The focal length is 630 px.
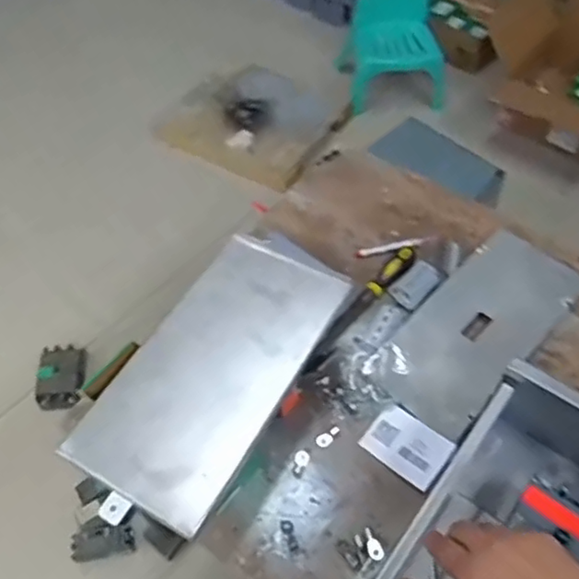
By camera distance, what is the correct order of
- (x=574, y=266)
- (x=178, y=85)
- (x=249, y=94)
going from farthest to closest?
(x=178, y=85) > (x=249, y=94) > (x=574, y=266)

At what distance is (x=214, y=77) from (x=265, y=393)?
1564mm

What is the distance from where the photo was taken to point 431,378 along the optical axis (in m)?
0.891

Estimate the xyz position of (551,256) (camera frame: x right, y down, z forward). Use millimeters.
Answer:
(422, -53, 1012)

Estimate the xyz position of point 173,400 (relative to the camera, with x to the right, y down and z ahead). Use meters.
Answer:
(-0.142, 0.137, 0.772)

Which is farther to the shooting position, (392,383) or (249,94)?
(249,94)

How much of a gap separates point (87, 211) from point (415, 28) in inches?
50.52

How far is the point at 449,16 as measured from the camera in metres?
2.228

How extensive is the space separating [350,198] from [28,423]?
3.520ft

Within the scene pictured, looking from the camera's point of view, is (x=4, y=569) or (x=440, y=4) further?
(x=440, y=4)

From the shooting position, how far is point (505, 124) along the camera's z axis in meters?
2.088

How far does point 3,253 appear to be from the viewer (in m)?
2.158

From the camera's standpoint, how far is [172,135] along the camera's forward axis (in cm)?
212.1

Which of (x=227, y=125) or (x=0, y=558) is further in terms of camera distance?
(x=227, y=125)

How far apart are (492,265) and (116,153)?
5.087ft

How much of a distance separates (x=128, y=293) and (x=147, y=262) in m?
0.133

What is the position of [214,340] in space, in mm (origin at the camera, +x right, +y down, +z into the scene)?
(-98, 66, 816)

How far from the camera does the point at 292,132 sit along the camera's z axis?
2043mm

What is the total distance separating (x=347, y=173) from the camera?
114.4 centimetres

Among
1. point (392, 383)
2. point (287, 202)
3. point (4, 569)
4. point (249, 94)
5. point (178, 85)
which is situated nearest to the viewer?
point (392, 383)

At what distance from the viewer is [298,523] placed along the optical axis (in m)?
0.789

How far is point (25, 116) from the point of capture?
2111 mm

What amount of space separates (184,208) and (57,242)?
18.38 inches
